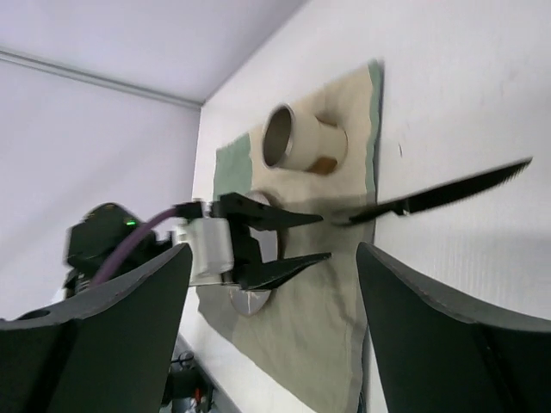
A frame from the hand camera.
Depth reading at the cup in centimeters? Roughly 37.2 cm.
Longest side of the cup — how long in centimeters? Roughly 10.7 cm.
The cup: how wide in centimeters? Roughly 6.5 cm.
